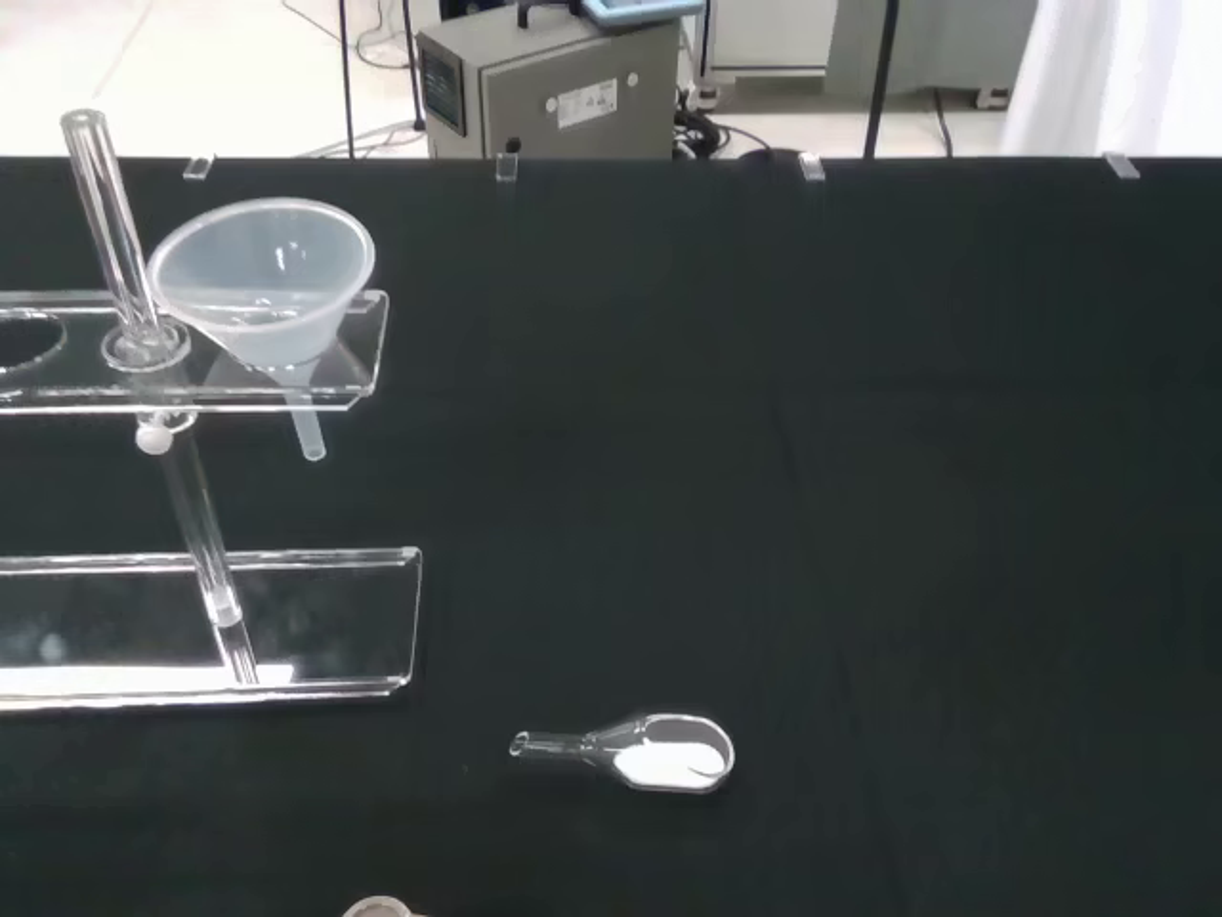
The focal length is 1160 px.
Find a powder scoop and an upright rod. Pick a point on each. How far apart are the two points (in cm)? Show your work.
Powder scoop: pixel (640, 751), depth ~ 55.6 cm
Upright rod: pixel (107, 224), depth ~ 46.2 cm
Gap in the image plane ~ 31.3 cm
Depth gap = 55.6 - 46.2 = 9.4 cm
Distance = sqrt(gap in the image plane**2 + depth gap**2) = sqrt(31.3**2 + 9.4**2) = 32.7 cm
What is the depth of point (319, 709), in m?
0.58
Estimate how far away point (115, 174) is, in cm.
45.4
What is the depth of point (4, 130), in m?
2.49
